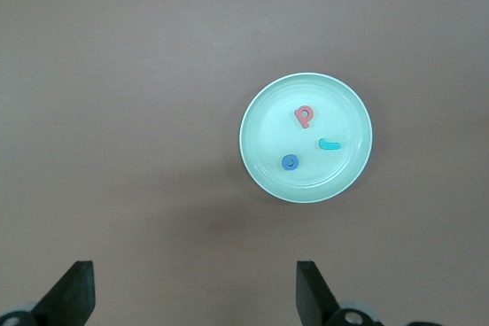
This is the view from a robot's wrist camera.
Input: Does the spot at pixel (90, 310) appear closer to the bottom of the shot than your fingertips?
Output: yes
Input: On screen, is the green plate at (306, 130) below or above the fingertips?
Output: above
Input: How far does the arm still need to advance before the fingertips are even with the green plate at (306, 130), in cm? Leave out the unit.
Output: 37.3
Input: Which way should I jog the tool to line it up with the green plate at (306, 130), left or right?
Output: right
